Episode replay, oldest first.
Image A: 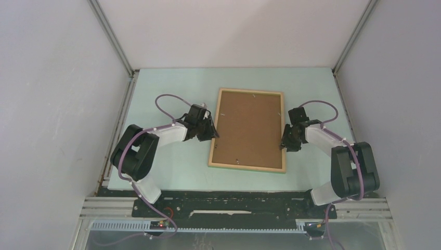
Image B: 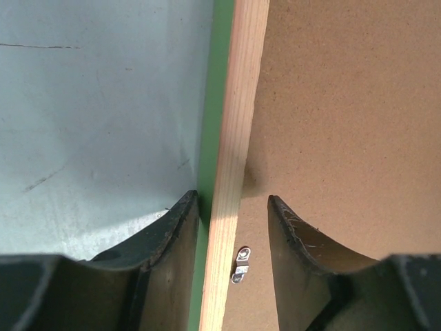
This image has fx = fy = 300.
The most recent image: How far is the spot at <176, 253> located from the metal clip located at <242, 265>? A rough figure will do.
roughly 11 cm
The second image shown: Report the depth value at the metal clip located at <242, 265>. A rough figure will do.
Estimated at 18 cm.
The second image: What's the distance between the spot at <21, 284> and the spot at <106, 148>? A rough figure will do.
About 10 cm apart.
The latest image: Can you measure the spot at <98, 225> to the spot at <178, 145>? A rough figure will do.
Roughly 5 cm in a straight line.
